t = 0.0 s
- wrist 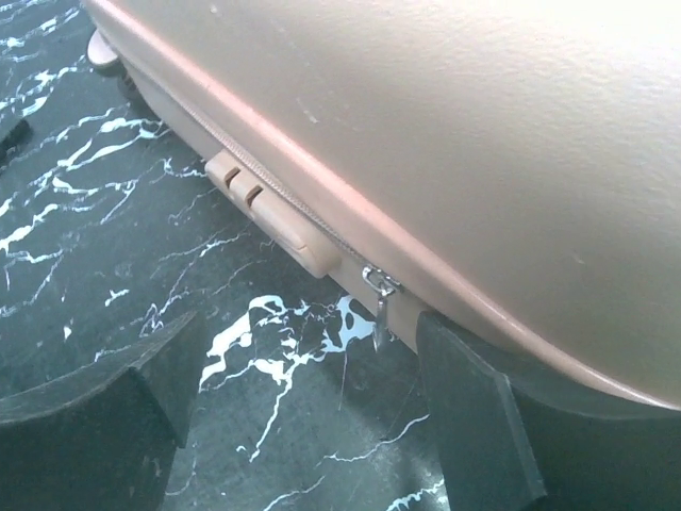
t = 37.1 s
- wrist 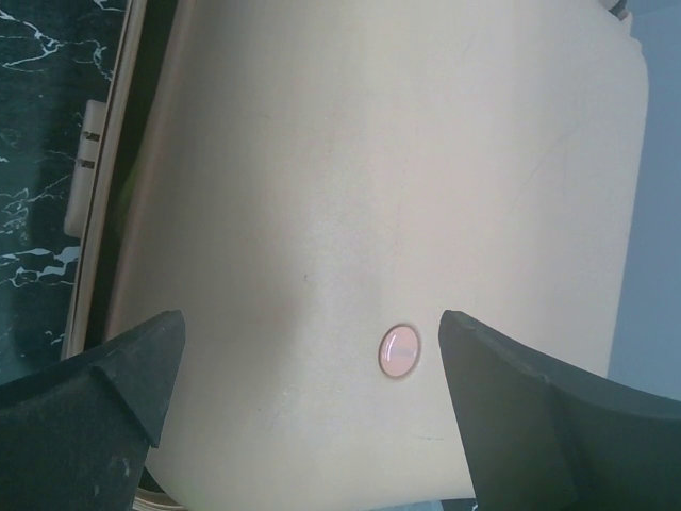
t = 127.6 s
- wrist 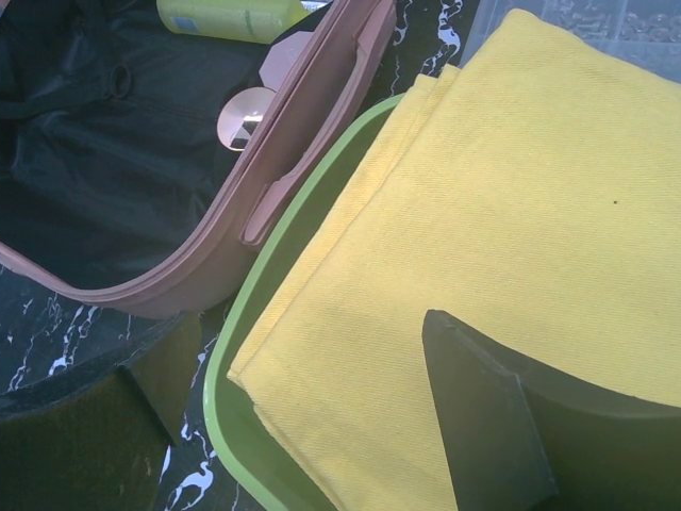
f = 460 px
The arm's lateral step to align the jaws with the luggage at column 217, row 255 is 2.4 in to the left.
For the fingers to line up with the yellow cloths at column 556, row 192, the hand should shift 4.9 in to the right.
